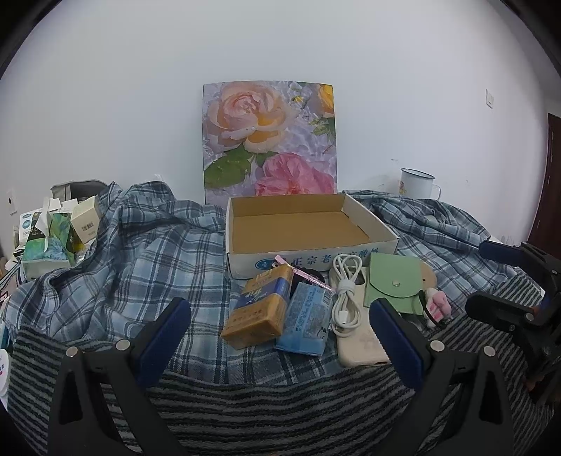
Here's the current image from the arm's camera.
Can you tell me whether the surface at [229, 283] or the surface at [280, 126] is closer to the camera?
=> The surface at [229, 283] is nearer the lens.
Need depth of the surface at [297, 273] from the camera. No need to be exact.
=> About 9 inches from the camera.
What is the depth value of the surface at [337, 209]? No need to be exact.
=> Roughly 18 inches from the viewpoint.
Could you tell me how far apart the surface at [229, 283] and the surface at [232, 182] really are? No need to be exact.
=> My estimate is 10 inches.
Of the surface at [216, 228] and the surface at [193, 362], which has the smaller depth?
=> It looks like the surface at [193, 362] is nearer.
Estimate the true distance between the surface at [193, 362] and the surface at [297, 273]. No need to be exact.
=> That's roughly 6 inches.
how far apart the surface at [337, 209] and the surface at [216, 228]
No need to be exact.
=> Looks like 10 inches.
